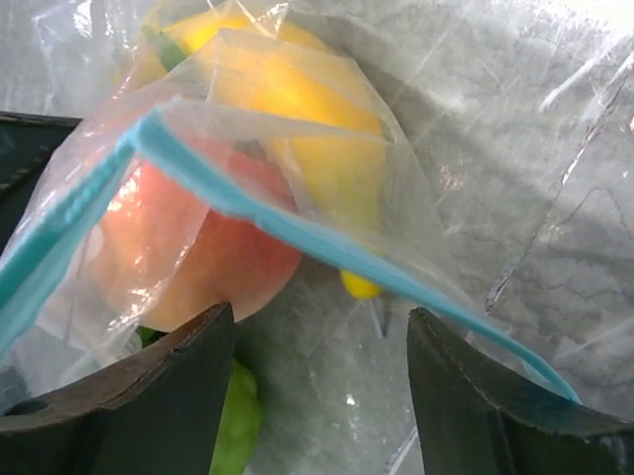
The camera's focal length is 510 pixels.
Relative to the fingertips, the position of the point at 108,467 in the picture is lower.
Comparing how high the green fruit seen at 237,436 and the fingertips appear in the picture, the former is lower.
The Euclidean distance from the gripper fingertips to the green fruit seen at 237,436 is 8.7 cm.
